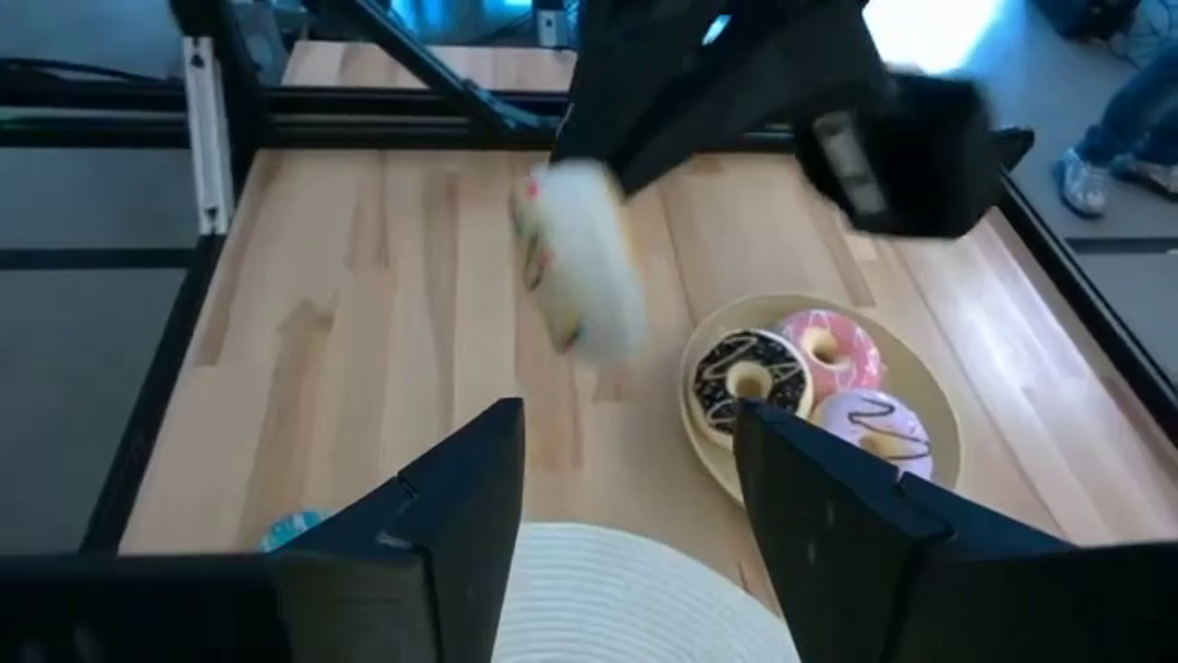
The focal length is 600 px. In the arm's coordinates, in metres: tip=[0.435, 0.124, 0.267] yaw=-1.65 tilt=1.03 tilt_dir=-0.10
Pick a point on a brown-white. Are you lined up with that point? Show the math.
Brown-white: pixel (746, 376)
Going straight down, the gripper lands: below the picture
Offset right in the picture ≈ 0.104 m
Offset up in the picture ≈ 0.172 m
Picture right, in the arm's axes = (cos(yaw), sin(yaw)) = (cos(-1.65), sin(-1.65)) = (-0.079, -0.997)
Picture up, in the arm's axes = (-sin(yaw), cos(yaw)) = (0.997, -0.079)
Move = offset right * picture right + offset up * picture up = 0.104 * (-0.079, -0.997) + 0.172 * (0.997, -0.079) = (0.163, -0.117) m
Target = tip + move = (0.435, 0.124) + (0.163, -0.117) = (0.598, 0.007) m
Distance to move = sqrt(0.163^2 + (-0.117)^2) = 0.201 m
Lined up (within 0.02 m)? 0.201 >= 0.02, so no
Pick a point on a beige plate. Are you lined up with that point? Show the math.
Beige plate: pixel (937, 409)
Going straight down, the gripper lands: below the picture
Offset right in the picture ≈ 0.246 m
Offset up in the picture ≈ 0.163 m
Picture right, in the arm's axes = (cos(yaw), sin(yaw)) = (cos(-1.65), sin(-1.65)) = (-0.079, -0.997)
Picture up, in the arm's axes = (-sin(yaw), cos(yaw)) = (0.997, -0.079)
Move = offset right * picture right + offset up * picture up = 0.246 * (-0.079, -0.997) + 0.163 * (0.997, -0.079) = (0.143, -0.258) m
Target = tip + move = (0.435, 0.124) + (0.143, -0.258) = (0.578, -0.134) m
Distance to move = sqrt(0.143^2 + (-0.258)^2) = 0.295 m
Lined up (within 0.02 m)? 0.295 >= 0.02, so no
